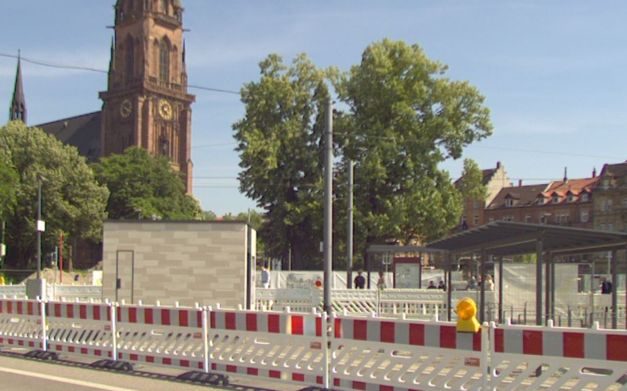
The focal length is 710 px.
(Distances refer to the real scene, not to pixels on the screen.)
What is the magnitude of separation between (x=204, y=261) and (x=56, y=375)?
710 cm

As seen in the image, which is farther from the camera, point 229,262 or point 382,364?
point 229,262

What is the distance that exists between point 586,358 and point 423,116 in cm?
5185

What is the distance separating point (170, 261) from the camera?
57.2 feet

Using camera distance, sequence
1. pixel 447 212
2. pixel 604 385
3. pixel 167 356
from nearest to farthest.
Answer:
1. pixel 604 385
2. pixel 167 356
3. pixel 447 212

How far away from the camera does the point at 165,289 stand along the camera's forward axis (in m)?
17.4

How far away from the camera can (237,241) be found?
17479 millimetres

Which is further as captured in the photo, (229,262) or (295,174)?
(295,174)

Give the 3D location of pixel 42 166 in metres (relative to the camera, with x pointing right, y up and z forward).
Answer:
(-26.95, 2.90, 68.28)

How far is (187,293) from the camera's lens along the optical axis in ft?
56.9

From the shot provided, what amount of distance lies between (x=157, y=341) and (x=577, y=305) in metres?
13.0

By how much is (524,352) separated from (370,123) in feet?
165

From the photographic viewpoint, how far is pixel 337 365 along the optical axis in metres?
12.2

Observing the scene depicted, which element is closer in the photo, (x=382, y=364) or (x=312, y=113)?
(x=382, y=364)

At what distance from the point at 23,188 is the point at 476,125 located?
39934mm

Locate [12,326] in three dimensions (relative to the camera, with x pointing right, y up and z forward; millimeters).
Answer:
(-9562, -4024, 21386)

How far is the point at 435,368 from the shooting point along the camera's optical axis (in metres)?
13.5

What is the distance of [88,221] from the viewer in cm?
6997

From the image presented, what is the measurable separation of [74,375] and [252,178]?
151 ft

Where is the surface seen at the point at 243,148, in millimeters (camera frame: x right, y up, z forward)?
(-6282, 4034, 63270)

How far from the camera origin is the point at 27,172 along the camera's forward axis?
6938cm

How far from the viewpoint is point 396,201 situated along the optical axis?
56.0m

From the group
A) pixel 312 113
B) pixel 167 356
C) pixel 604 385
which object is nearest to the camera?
pixel 604 385
